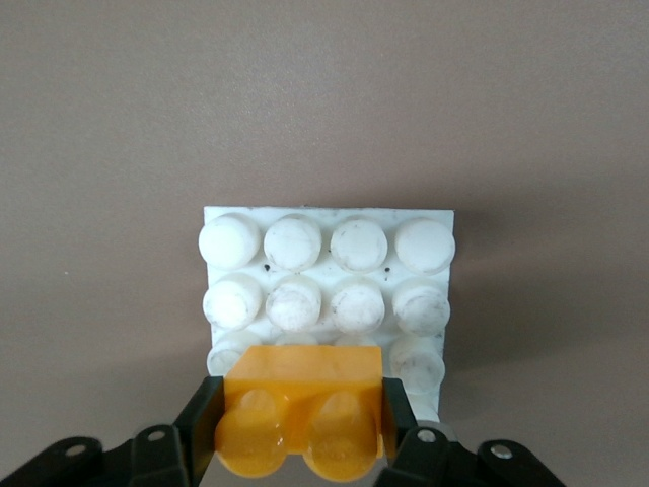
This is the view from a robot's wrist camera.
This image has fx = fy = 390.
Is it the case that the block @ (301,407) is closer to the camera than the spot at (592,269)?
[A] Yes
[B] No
[A] Yes
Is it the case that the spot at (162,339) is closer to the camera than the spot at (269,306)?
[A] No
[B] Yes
[A] No
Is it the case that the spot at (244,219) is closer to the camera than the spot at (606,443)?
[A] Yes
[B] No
[A] Yes
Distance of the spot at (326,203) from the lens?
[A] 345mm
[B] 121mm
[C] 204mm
[C] 204mm
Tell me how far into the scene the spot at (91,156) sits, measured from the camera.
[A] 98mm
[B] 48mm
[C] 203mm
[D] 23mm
[C] 203mm
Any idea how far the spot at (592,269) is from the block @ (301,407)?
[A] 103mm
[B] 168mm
[B] 168mm
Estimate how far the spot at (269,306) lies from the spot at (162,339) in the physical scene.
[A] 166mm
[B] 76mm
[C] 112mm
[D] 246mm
[B] 76mm
